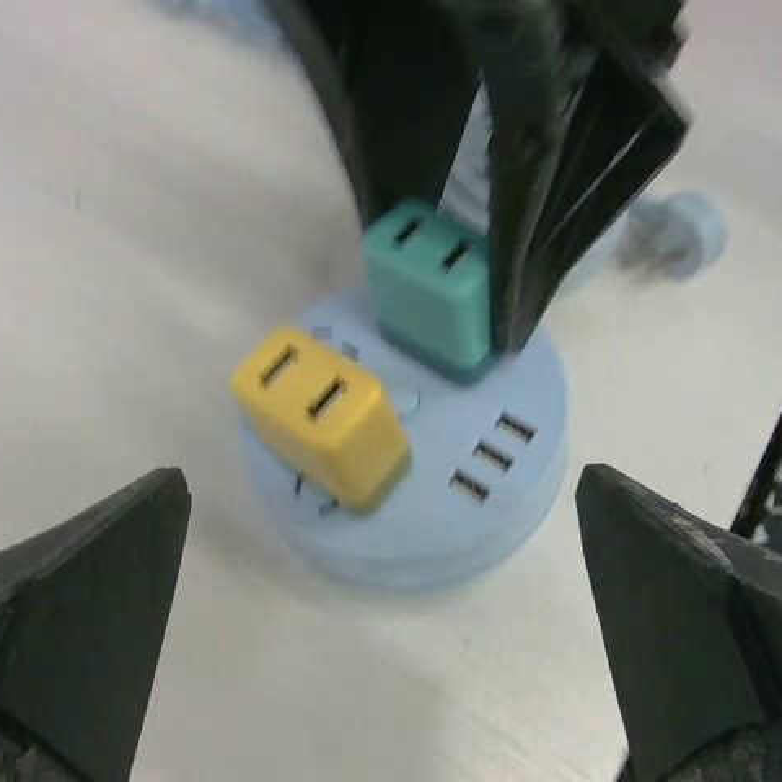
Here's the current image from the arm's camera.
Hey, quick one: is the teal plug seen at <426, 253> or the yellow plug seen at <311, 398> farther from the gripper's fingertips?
The teal plug
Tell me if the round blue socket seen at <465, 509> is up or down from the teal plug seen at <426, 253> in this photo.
Down
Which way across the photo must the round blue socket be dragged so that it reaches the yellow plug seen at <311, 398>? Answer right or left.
Left
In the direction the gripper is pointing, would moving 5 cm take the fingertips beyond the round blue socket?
Yes
